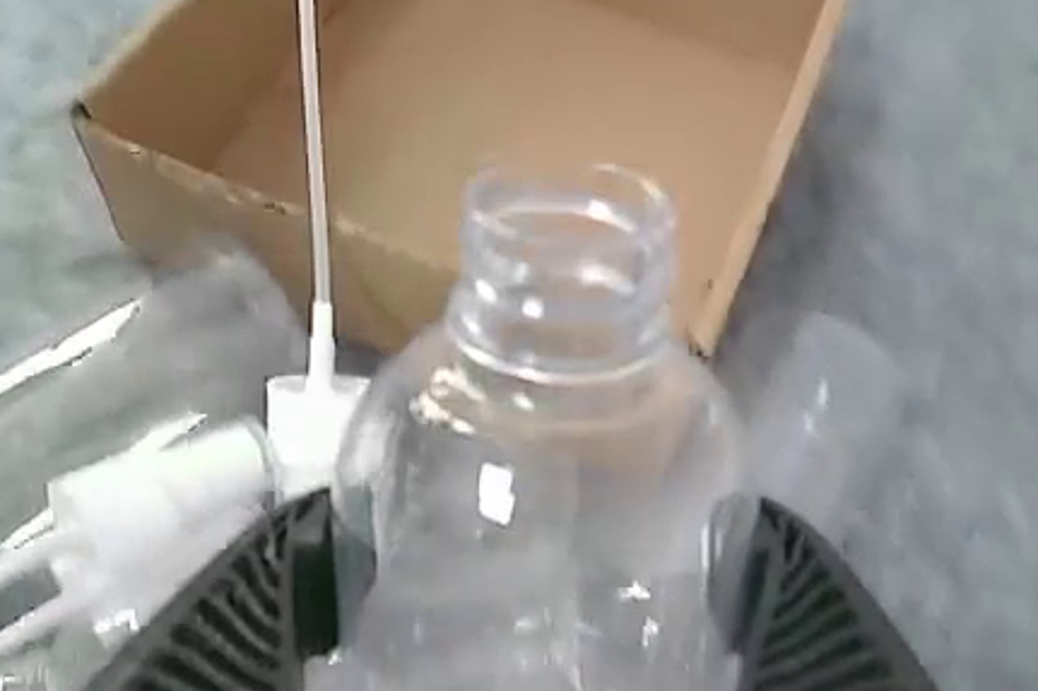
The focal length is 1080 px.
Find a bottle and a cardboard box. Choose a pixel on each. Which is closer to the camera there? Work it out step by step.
Bottle: pixel (547, 511), depth ≈ 11.6 cm
Cardboard box: pixel (538, 6), depth ≈ 35.4 cm
Depths: 11.6 < 35.4
Closer: bottle
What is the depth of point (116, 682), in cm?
9.1
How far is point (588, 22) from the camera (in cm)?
35.2
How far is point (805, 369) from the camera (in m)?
0.28
